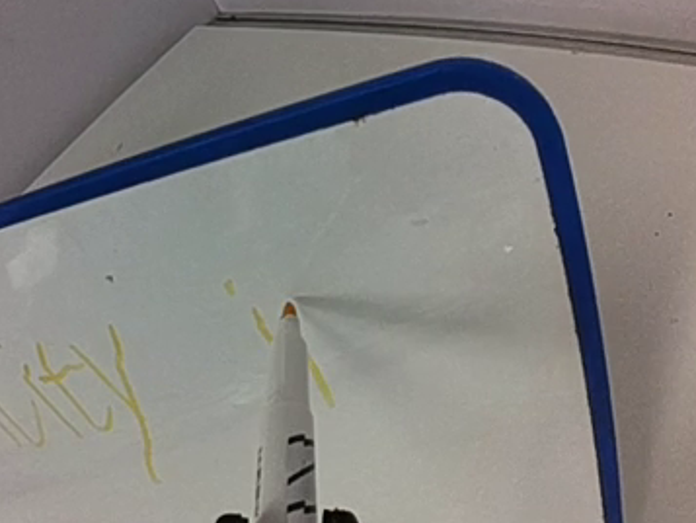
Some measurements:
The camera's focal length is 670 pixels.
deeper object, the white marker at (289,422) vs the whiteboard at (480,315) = the whiteboard
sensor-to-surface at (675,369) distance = 29 cm
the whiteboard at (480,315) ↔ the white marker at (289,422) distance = 5 cm
